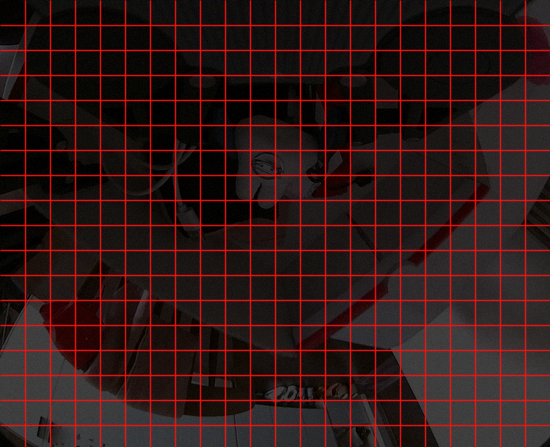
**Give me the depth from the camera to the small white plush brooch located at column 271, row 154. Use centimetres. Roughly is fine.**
about 14 cm

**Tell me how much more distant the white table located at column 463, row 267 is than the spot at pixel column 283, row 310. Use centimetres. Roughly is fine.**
about 12 cm

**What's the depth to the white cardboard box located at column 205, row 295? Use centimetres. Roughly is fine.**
about 17 cm

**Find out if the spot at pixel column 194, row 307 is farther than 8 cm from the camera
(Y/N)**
Y

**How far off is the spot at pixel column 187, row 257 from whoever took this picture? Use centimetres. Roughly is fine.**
about 18 cm

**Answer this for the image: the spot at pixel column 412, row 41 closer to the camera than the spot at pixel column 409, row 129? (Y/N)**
Y

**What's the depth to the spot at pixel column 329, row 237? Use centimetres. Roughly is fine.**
about 25 cm

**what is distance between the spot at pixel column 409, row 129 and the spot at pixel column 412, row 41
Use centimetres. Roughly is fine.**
about 4 cm

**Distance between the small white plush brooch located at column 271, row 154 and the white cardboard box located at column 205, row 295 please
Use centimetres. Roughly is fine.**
about 11 cm

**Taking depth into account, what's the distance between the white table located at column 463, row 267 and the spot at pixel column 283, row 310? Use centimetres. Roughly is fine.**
about 33 cm

